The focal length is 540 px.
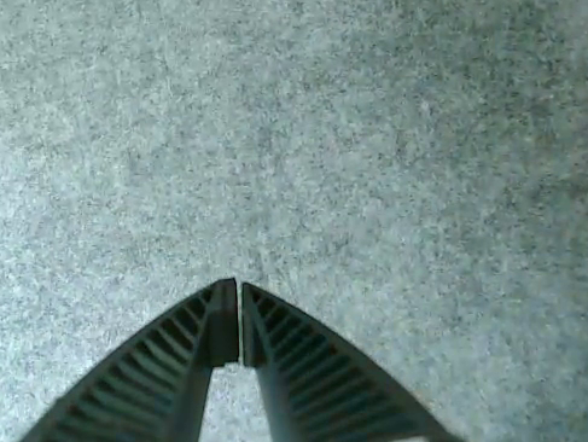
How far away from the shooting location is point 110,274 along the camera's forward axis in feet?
0.944

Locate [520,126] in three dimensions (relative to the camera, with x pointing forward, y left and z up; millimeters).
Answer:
(252, -103, 43)

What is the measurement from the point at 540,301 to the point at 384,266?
2.82 inches

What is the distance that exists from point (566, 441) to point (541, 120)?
149 millimetres

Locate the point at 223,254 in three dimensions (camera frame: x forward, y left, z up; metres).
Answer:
(0.278, 0.036, -0.017)

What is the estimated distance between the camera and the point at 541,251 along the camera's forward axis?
25.7 cm

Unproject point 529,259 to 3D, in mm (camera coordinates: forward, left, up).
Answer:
(258, -108, -17)

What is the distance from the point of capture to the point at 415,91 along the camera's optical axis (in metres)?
0.257

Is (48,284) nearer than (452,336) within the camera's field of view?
No

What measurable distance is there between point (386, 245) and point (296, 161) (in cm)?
6.0

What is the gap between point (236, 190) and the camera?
273 mm

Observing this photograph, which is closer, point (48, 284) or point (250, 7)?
point (250, 7)

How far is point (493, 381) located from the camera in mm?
266

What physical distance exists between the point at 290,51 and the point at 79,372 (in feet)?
0.672

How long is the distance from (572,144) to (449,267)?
77 mm

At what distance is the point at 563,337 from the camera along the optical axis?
0.852ft

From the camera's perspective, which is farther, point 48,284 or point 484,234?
point 48,284

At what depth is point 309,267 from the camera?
27.3 cm

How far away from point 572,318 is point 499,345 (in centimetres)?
3.5

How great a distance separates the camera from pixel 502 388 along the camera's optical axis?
26.6cm

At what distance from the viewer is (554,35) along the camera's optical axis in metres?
0.247
